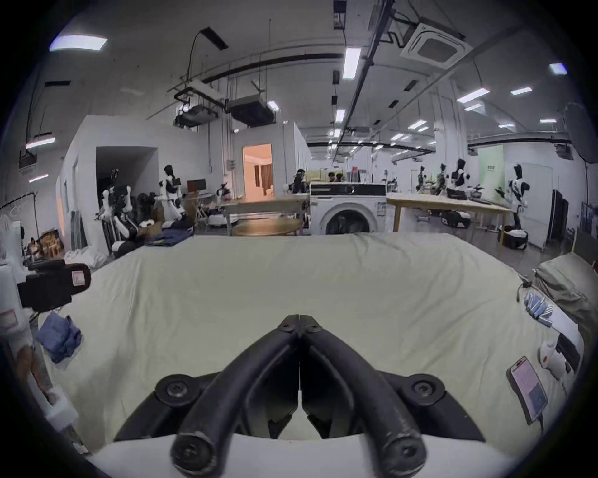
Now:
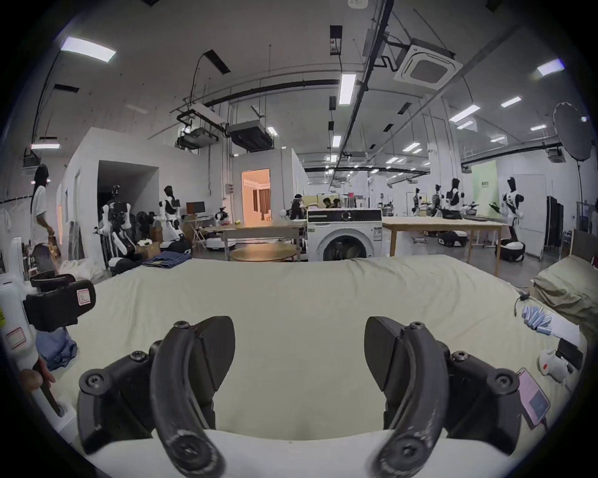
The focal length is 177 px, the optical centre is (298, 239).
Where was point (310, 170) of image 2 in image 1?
[312, 144]
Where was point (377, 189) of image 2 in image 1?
[380, 165]
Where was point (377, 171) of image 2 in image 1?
[381, 147]
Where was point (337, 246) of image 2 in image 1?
[340, 220]
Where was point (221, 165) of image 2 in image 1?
[222, 141]
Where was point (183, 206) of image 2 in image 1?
[184, 184]
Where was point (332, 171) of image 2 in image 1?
[335, 146]
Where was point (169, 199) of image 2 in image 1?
[169, 178]
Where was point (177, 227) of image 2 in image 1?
[178, 206]
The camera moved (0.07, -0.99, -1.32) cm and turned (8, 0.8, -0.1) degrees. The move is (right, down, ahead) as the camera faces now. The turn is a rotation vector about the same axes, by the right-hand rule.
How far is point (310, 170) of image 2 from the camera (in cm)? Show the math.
In image 1: (312, 144)
Lens distortion: too large to triangulate
Estimated depth ≈ 799.1 cm
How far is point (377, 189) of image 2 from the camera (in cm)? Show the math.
In image 1: (380, 165)
Lens distortion: too large to triangulate
Estimated depth ≈ 727.2 cm
